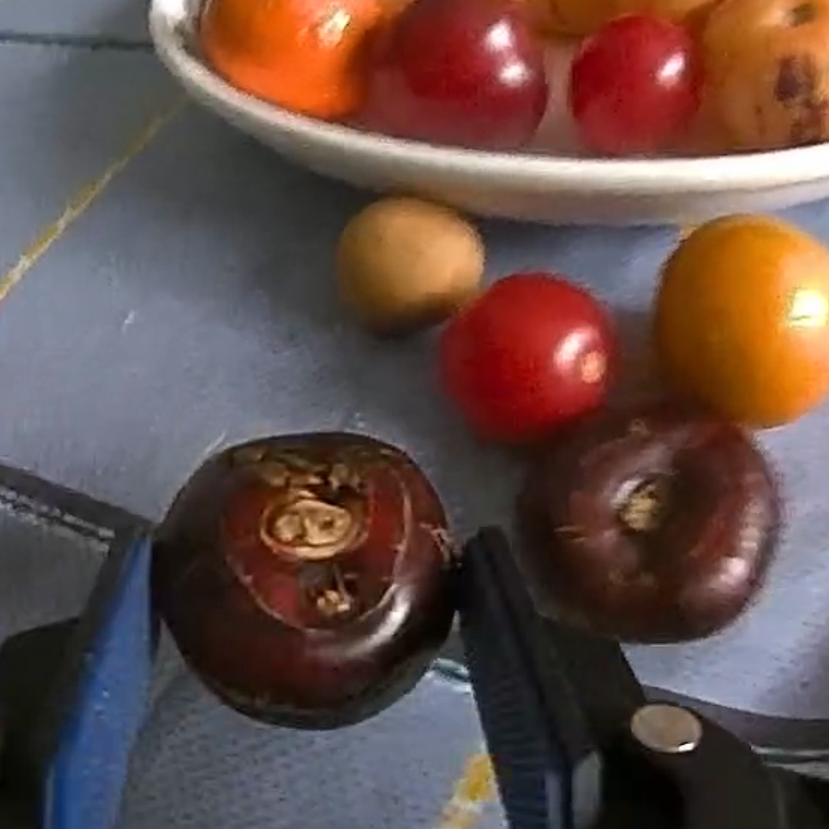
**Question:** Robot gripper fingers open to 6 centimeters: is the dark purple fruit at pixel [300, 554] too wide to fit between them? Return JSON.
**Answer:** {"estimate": false}

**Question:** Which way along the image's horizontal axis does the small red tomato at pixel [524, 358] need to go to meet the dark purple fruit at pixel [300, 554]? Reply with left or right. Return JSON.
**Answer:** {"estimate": "left"}

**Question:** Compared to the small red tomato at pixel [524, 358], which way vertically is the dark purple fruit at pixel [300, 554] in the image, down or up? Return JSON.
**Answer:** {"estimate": "down"}

